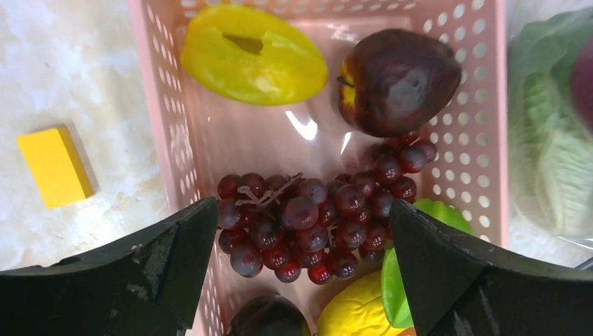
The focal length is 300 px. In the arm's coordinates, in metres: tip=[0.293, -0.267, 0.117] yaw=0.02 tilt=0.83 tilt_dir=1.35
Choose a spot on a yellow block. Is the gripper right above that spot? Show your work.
Yellow block: pixel (48, 147)
Spot straight below the gripper: (281, 191)
Offset right in the picture ≈ -0.147 m
Offset up in the picture ≈ 0.029 m
Picture right, in the arm's axes = (cos(yaw), sin(yaw)) = (cos(0.02), sin(0.02)) = (1.000, 0.020)
Picture up, in the arm's axes = (-sin(yaw), cos(yaw)) = (-0.020, 1.000)
Move = offset right × picture right + offset up × picture up = -0.147 × (1.000, 0.020) + 0.029 × (-0.020, 1.000) = (-0.148, 0.026) m
Goal = tip + move = (0.293, -0.267) + (-0.148, 0.026) = (0.145, -0.241) m
Length of the move = √((-0.148)² + 0.026²) = 0.150 m
Lined up (within 0.02 m)? 0.150 ≥ 0.02, so no
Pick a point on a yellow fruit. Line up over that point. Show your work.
Yellow fruit: pixel (352, 314)
Spot straight below the gripper: (281, 191)
Offset right in the picture ≈ 0.058 m
Offset up in the picture ≈ -0.099 m
Picture right, in the arm's axes = (cos(yaw), sin(yaw)) = (cos(0.02), sin(0.02)) = (1.000, 0.020)
Picture up, in the arm's axes = (-sin(yaw), cos(yaw)) = (-0.020, 1.000)
Move = offset right × picture right + offset up × picture up = 0.058 × (1.000, 0.020) + (-0.099) × (-0.020, 1.000) = (0.060, -0.098) m
Goal = tip + move = (0.293, -0.267) + (0.060, -0.098) = (0.353, -0.365) m
Length of the move = √(0.060² + (-0.098)²) = 0.115 m
Lined up to begin with (within 0.02 m)? 0.115 ≥ 0.02, so no
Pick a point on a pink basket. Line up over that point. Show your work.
Pink basket: pixel (221, 136)
Spot straight below the gripper: (281, 191)
Offset right in the picture ≈ -0.038 m
Offset up in the picture ≈ 0.037 m
Picture right, in the arm's axes = (cos(yaw), sin(yaw)) = (cos(0.02), sin(0.02)) = (1.000, 0.020)
Picture up, in the arm's axes = (-sin(yaw), cos(yaw)) = (-0.020, 1.000)
Move = offset right × picture right + offset up × picture up = -0.038 × (1.000, 0.020) + 0.037 × (-0.020, 1.000) = (-0.039, 0.036) m
Goal = tip + move = (0.293, -0.267) + (-0.039, 0.036) = (0.254, -0.231) m
Length of the move = √((-0.039)² + 0.036²) = 0.053 m
Lined up to begin with (within 0.02 m)? 0.053 ≥ 0.02, so no
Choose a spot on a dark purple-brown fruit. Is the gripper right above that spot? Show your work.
Dark purple-brown fruit: pixel (400, 73)
Spot straight below the gripper: (281, 191)
Offset right in the picture ≈ 0.067 m
Offset up in the picture ≈ 0.075 m
Picture right, in the arm's axes = (cos(yaw), sin(yaw)) = (cos(0.02), sin(0.02)) = (1.000, 0.020)
Picture up, in the arm's axes = (-sin(yaw), cos(yaw)) = (-0.020, 1.000)
Move = offset right × picture right + offset up × picture up = 0.067 × (1.000, 0.020) + 0.075 × (-0.020, 1.000) = (0.066, 0.076) m
Goal = tip + move = (0.293, -0.267) + (0.066, 0.076) = (0.359, -0.191) m
Length of the move = √(0.066² + 0.076²) = 0.101 m
Lined up (within 0.02 m)? 0.101 ≥ 0.02, so no
